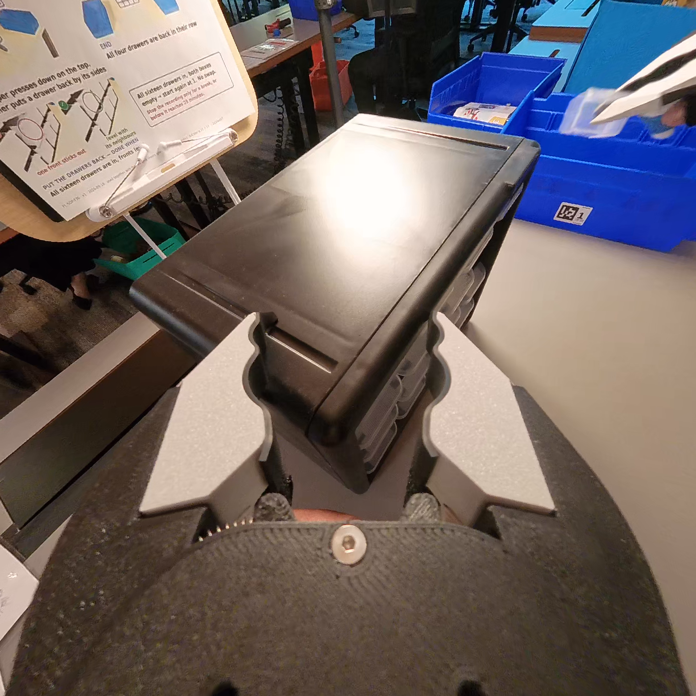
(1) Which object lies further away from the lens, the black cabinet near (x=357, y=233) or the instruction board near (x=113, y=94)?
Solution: the instruction board
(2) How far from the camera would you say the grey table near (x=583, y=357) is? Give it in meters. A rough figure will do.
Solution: 0.35 m
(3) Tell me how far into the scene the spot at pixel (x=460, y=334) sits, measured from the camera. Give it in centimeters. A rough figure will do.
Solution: 12 cm
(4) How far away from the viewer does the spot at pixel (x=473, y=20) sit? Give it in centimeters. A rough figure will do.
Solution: 362 cm
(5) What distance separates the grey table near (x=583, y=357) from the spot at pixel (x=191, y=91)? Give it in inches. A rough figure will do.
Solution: 22 in
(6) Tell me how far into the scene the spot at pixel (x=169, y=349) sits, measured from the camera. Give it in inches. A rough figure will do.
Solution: 16 in
